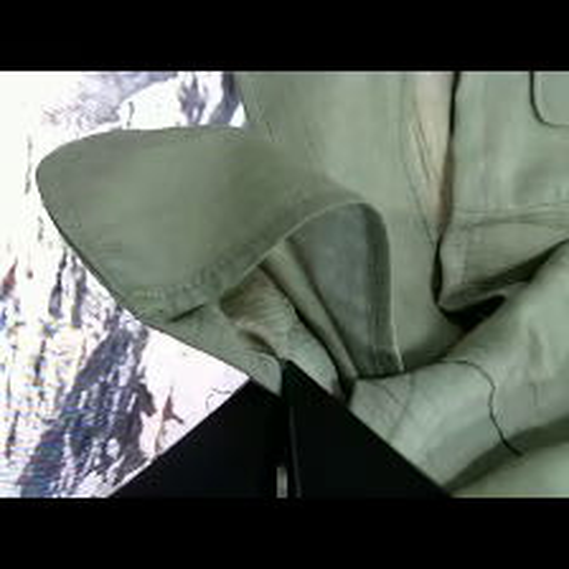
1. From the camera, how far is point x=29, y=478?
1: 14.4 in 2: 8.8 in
2: 8.8 in
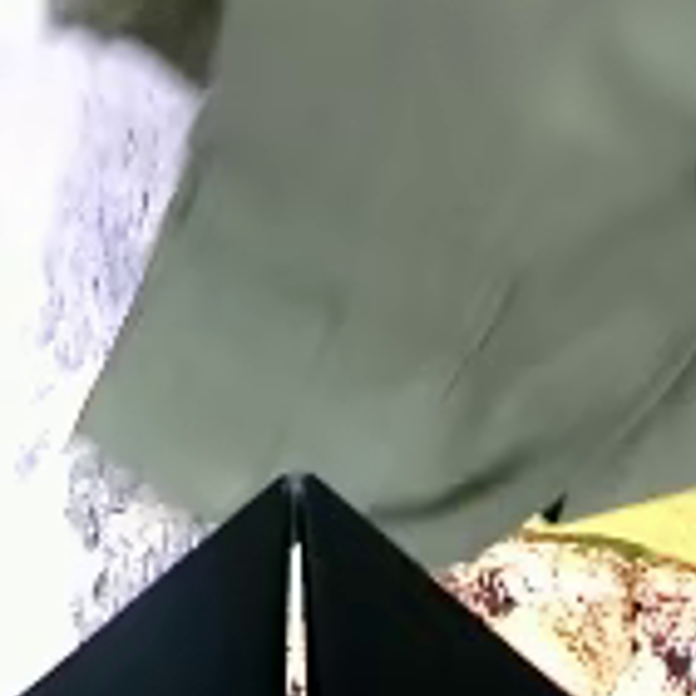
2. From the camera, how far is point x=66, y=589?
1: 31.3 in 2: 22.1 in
2: 22.1 in
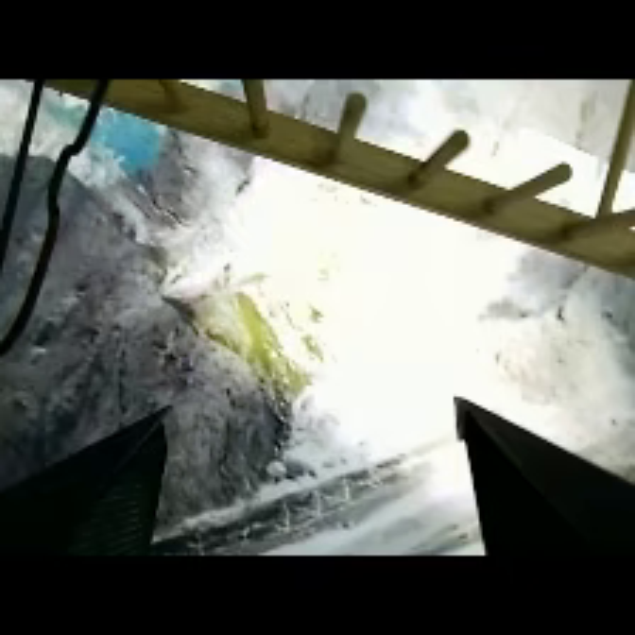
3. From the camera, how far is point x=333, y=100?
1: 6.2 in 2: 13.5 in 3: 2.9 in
2: 13.5 in
